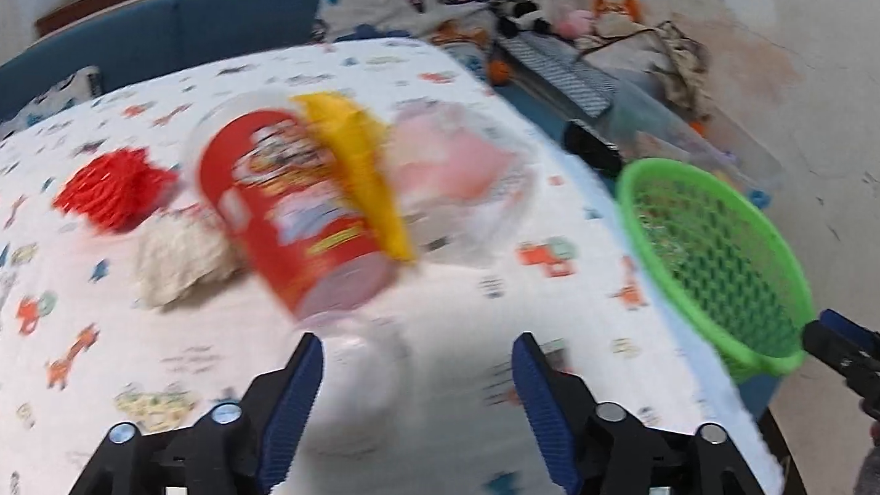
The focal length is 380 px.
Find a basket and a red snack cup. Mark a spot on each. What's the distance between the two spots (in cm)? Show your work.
Basket: pixel (718, 260), depth ≈ 37.2 cm
Red snack cup: pixel (260, 168), depth ≈ 16.9 cm
Gap across the image ≈ 46.7 cm
Depth gap = 37.2 - 16.9 = 20.3 cm
Total distance = √(gap across the image² + depth gap²) = √(46.7² + 20.3²) = 50.9 cm
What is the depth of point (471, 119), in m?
0.271
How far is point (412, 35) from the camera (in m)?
1.030
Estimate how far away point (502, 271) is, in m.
0.230
